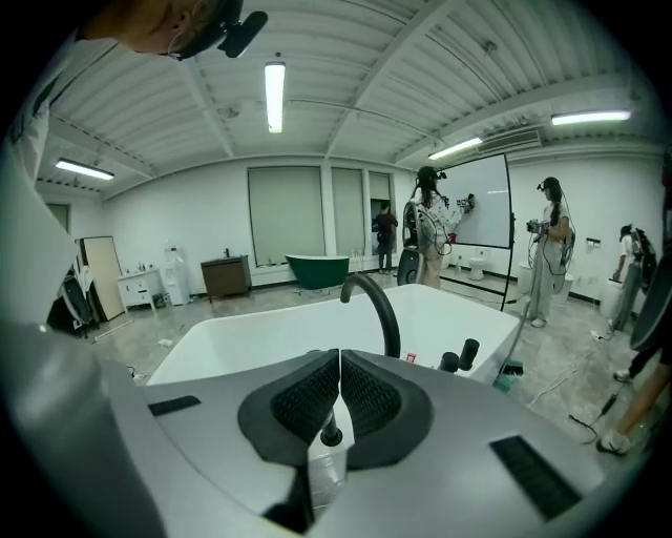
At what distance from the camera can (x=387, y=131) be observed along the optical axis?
2566 millimetres

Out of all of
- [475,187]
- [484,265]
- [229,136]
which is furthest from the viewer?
[484,265]

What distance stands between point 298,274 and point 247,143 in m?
3.101

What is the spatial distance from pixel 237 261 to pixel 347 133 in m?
3.475

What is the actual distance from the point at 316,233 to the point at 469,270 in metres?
4.238

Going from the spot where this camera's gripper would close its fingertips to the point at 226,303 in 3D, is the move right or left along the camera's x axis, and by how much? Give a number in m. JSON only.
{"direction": "left", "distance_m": 2.339}

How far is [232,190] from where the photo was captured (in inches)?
120.03

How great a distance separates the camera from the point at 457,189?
1.624 meters

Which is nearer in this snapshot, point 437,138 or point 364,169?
point 437,138

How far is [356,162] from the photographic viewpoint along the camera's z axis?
3.618 metres

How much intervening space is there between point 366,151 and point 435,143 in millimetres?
1602

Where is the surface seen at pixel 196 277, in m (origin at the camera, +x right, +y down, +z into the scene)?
(-3.460, 0.239, 3.149)

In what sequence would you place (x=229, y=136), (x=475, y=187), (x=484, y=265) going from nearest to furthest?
(x=475, y=187), (x=229, y=136), (x=484, y=265)

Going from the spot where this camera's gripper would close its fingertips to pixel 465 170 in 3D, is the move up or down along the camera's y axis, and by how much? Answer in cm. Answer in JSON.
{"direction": "up", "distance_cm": 125.8}

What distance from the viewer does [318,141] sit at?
2.904 m

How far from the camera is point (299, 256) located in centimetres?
346.3

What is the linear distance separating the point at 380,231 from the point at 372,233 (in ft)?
1.099

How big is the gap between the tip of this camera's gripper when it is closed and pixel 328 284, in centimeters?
330.0

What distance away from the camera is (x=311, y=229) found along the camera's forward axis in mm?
3778

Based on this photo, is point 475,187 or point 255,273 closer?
point 475,187

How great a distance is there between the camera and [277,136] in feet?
8.377

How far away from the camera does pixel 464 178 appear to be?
1.494m

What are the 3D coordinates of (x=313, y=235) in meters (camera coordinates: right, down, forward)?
(-0.592, -0.796, 3.824)

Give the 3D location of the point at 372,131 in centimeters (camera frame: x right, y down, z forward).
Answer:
(70.3, -276.5, 259.3)

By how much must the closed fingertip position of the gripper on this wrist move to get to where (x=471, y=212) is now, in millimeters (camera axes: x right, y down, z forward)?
(1607, -714, 1391)

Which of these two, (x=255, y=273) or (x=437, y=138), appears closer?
(x=437, y=138)

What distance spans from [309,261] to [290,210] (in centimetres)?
138.7
